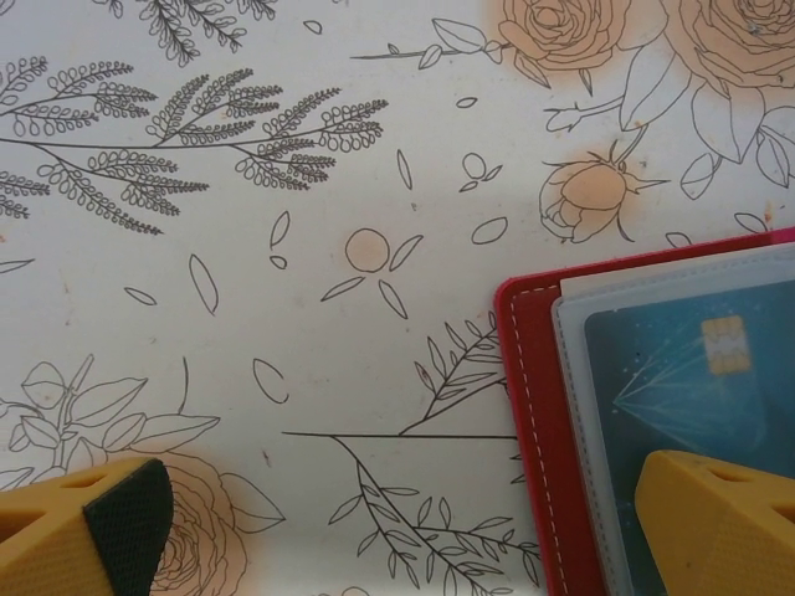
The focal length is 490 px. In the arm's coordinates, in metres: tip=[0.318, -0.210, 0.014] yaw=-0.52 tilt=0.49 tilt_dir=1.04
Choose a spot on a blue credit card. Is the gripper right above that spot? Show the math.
Blue credit card: pixel (693, 373)
Going straight down, the gripper lands at: (401, 467)
Error right in the image ≈ 0.059 m
Error up in the image ≈ 0.019 m
Image right, in the arm's axes = (cos(yaw), sin(yaw)) = (cos(-0.52), sin(-0.52)) = (0.868, -0.497)
Image up, in the arm's axes = (-sin(yaw), cos(yaw)) = (0.497, 0.868)
Move = error right × image right + error up × image up = 0.059 × (0.868, -0.497) + 0.019 × (0.497, 0.868) = (0.061, -0.013) m
New position = tip + move = (0.318, -0.210) + (0.061, -0.013) = (0.379, -0.223) m
Length of the move = √(0.061² + (-0.013)²) = 0.062 m
Lined up (within 0.02 m)? 0.062 ≥ 0.02, so no
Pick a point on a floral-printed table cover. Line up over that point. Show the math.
Floral-printed table cover: pixel (271, 204)
Going straight down, the gripper lands at: (401, 467)
Error right in the image ≈ -0.026 m
Error up in the image ≈ 0.055 m
Image right, in the arm's axes = (cos(yaw), sin(yaw)) = (cos(-0.52), sin(-0.52)) = (0.868, -0.497)
Image up, in the arm's axes = (-sin(yaw), cos(yaw)) = (0.497, 0.868)
Move = error right × image right + error up × image up = -0.026 × (0.868, -0.497) + 0.055 × (0.497, 0.868) = (0.005, 0.061) m
New position = tip + move = (0.318, -0.210) + (0.005, 0.061) = (0.323, -0.149) m
Length of the move = √(0.005² + 0.061²) = 0.061 m
Lined up before the move (within 0.02 m)? 0.061 ≥ 0.02, so no
